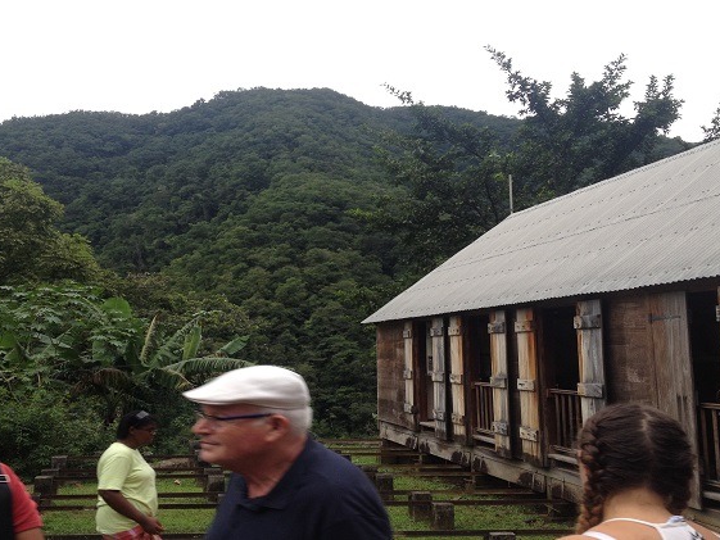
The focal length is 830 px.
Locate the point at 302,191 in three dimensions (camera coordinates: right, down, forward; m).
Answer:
(-3.18, -4.30, 45.56)

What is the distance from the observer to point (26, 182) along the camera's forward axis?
36606mm

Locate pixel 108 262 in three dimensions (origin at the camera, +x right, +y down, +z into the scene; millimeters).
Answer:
(-13005, -399, 42482)

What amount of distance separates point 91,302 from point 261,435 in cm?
2138

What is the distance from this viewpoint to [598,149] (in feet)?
103

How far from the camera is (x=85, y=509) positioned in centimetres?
1098

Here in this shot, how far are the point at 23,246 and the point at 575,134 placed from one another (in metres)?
21.1

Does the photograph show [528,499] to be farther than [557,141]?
No

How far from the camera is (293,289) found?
124 ft

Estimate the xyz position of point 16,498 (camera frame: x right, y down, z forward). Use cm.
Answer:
(-144, 96, 343)

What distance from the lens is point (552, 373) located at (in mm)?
11934

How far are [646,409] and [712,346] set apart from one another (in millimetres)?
10451

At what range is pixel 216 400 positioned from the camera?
8.97 feet

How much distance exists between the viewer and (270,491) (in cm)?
273

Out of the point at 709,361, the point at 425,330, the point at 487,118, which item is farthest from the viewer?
the point at 487,118

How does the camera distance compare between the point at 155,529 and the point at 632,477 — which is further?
the point at 155,529

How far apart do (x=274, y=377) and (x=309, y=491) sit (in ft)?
1.31

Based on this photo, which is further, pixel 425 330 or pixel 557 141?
pixel 557 141

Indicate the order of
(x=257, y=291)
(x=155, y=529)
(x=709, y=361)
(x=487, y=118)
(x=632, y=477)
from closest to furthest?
(x=632, y=477)
(x=155, y=529)
(x=709, y=361)
(x=257, y=291)
(x=487, y=118)

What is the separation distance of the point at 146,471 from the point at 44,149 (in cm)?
6295

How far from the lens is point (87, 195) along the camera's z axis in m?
51.5

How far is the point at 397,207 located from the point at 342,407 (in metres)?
8.54

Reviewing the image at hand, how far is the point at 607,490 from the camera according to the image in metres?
2.61
